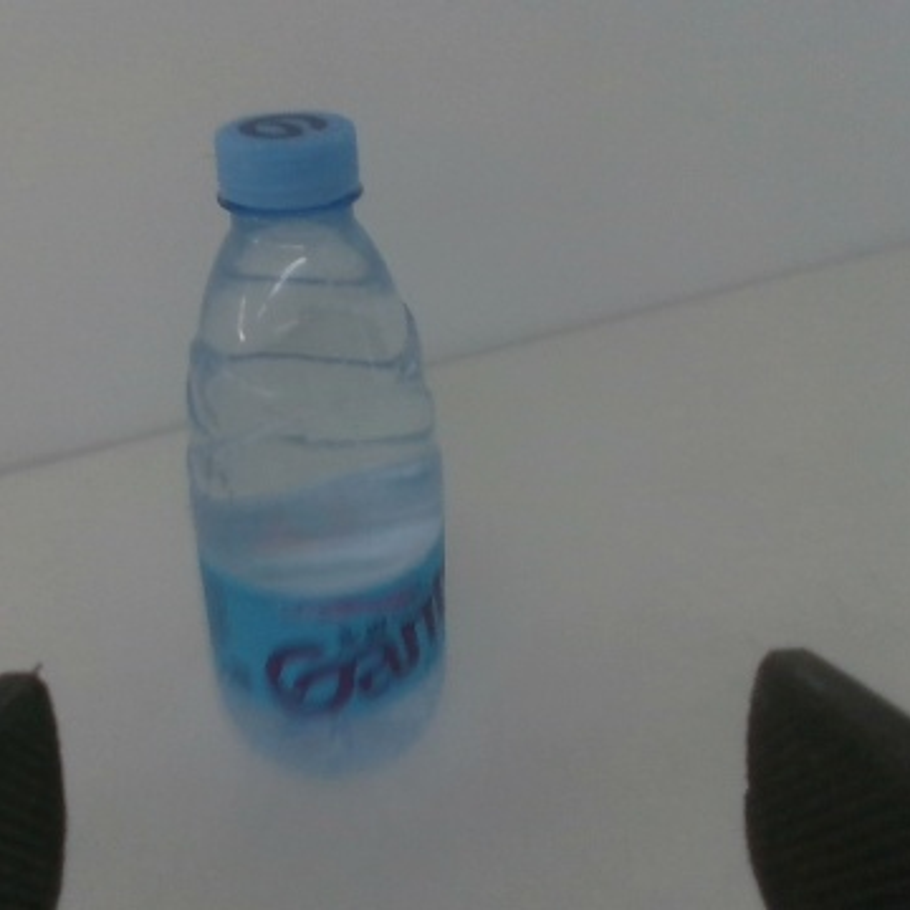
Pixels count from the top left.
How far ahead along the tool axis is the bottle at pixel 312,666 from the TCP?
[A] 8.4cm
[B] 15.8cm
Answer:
B
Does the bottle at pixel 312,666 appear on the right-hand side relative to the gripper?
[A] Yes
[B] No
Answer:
B
